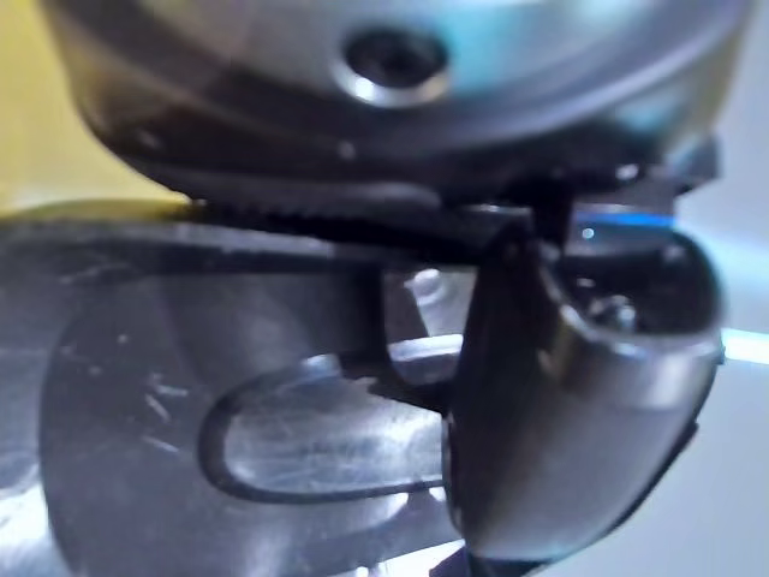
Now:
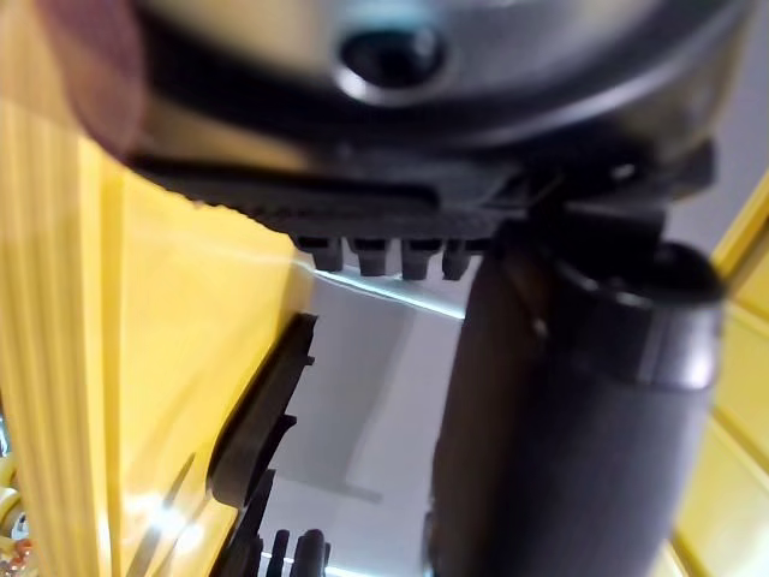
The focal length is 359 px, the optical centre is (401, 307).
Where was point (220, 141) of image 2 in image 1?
moved
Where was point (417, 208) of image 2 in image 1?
on the gripper
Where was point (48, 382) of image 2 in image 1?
out of view
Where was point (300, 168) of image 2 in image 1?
on the gripper
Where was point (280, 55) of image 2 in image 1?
moved
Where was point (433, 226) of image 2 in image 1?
on the gripper
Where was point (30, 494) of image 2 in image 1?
out of view
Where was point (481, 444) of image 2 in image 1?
on the gripper
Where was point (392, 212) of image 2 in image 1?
on the gripper
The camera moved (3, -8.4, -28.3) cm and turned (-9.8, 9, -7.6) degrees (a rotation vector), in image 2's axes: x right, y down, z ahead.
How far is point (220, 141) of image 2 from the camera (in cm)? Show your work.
In image 1: it moved, so can't triangulate
Depth by eye ≈ 5.2 cm
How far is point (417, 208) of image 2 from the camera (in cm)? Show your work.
In image 1: it moves with the camera, so can't triangulate
Depth by eye ≈ 6.2 cm
